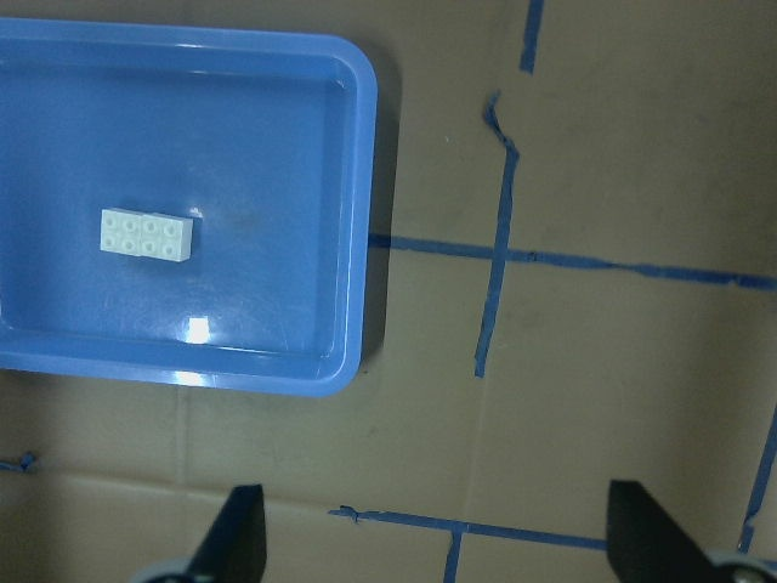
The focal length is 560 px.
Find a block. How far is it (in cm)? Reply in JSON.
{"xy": [119, 225], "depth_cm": 43.3}
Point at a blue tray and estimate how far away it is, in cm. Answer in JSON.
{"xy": [236, 130], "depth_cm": 43.0}
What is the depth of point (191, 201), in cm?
44.4
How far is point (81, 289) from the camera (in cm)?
46.8
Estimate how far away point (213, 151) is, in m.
0.43
